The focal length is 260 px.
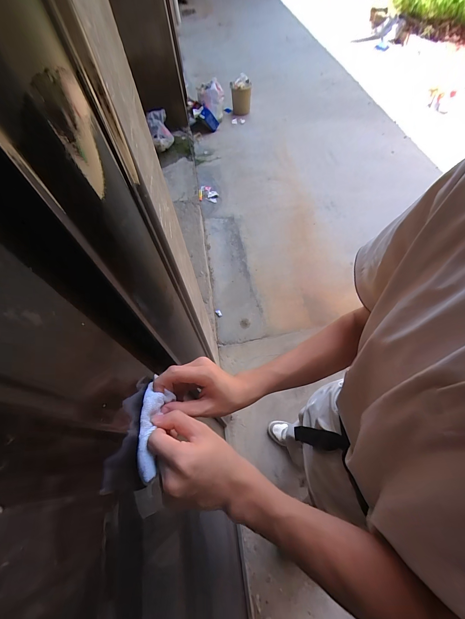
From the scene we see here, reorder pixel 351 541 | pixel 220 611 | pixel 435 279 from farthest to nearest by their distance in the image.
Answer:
pixel 220 611 → pixel 351 541 → pixel 435 279

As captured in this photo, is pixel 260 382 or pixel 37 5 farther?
pixel 260 382

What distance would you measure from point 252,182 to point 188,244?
58.8 centimetres

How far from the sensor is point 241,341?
137.1cm

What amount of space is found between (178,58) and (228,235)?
801 millimetres

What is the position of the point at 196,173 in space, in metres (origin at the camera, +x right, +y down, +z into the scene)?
(-0.212, -0.811, 1.564)

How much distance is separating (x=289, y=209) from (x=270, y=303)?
0.609 m

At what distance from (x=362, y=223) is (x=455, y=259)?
1568 mm

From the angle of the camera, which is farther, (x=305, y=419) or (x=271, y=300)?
(x=271, y=300)

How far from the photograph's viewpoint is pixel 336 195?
1625mm

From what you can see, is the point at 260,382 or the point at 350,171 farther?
the point at 350,171

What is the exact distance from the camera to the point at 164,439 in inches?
10.83

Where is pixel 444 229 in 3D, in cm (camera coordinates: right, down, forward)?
(18.5, -7.0, 23.0)

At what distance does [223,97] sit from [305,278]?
102.4 cm

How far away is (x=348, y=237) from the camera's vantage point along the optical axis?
155.9 centimetres

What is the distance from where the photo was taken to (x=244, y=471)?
0.288 meters

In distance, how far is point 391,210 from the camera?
5.267 feet

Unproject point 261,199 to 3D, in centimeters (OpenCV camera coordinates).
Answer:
(17.5, -67.1, 160.9)

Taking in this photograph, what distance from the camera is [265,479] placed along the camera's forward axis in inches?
11.67

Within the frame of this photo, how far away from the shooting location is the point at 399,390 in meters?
0.243

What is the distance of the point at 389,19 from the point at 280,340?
82.05 inches

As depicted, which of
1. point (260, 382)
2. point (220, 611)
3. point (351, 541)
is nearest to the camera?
point (351, 541)

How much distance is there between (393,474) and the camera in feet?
0.836
